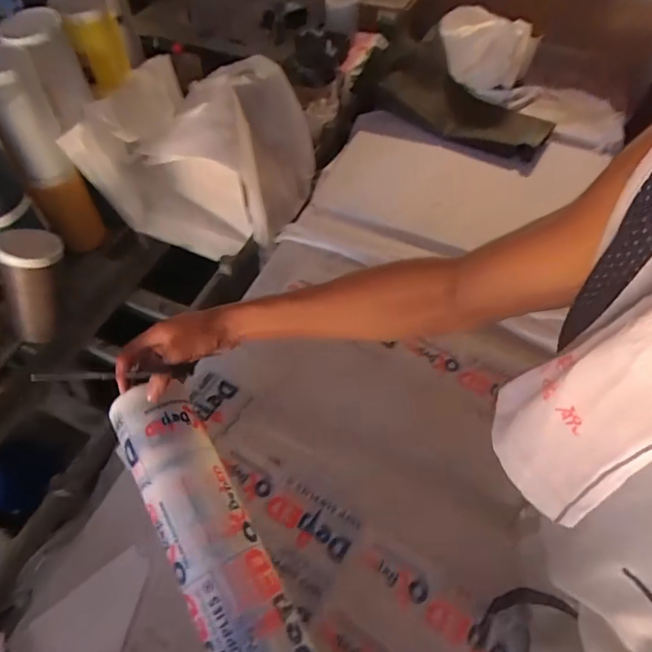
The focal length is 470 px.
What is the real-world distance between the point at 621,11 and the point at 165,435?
1770 mm

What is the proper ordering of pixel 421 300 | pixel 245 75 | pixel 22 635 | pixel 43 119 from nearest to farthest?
pixel 421 300
pixel 22 635
pixel 43 119
pixel 245 75

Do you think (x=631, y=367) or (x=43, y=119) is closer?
(x=631, y=367)

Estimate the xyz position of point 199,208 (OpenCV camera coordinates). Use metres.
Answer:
(-0.252, -0.231, 0.930)

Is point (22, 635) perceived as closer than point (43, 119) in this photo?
Yes

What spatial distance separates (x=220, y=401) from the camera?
0.733 metres

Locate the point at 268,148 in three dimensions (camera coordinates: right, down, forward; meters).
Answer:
(-0.114, -0.342, 0.926)

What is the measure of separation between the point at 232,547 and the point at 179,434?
0.139 metres

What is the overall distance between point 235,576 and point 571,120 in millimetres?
1234

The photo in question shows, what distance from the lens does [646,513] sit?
0.866 feet

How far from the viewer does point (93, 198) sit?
32.50 inches

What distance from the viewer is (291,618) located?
0.455 metres

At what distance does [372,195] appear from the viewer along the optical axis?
3.462 feet

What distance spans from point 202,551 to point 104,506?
0.253 meters

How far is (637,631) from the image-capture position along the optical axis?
0.266m

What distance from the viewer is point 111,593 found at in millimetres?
569

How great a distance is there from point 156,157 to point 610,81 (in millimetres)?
1384

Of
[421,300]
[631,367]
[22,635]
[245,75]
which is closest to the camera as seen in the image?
[631,367]

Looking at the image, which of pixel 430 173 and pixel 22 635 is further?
pixel 430 173

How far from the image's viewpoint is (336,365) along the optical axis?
81.4 centimetres

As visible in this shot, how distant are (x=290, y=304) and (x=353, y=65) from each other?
93.2cm

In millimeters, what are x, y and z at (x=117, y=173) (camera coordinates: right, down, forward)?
(-376, -274, 841)

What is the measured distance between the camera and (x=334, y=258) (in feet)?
3.055
